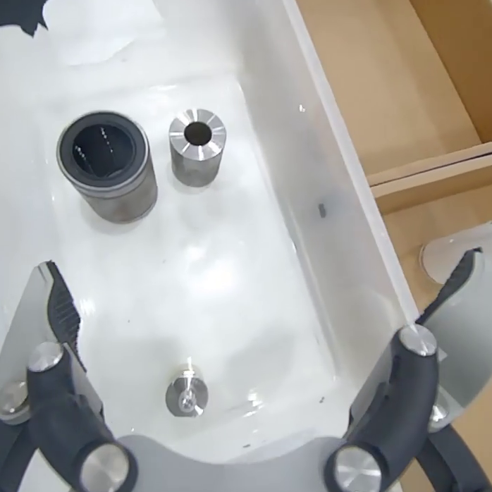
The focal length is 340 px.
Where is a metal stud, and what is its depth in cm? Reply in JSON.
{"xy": [188, 395], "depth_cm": 23.1}
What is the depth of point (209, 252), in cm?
25.6
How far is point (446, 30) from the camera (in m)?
0.317
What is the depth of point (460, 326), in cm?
8.4
